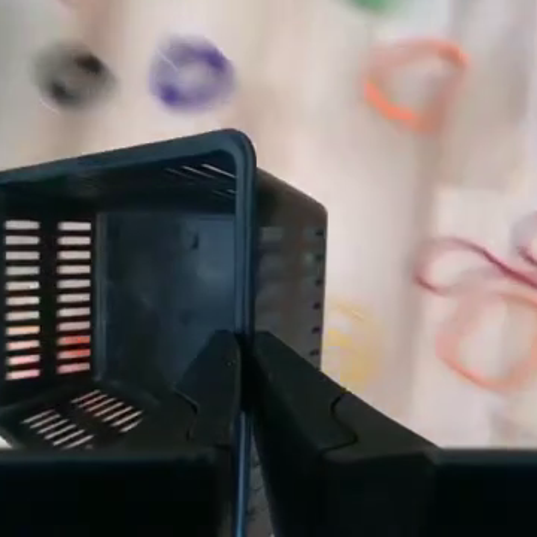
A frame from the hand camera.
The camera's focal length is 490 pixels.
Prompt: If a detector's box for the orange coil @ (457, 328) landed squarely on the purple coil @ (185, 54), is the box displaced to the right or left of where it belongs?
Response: Left

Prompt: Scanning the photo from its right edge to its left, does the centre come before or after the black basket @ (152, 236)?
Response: Before

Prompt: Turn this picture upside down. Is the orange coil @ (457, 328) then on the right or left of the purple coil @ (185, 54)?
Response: Left

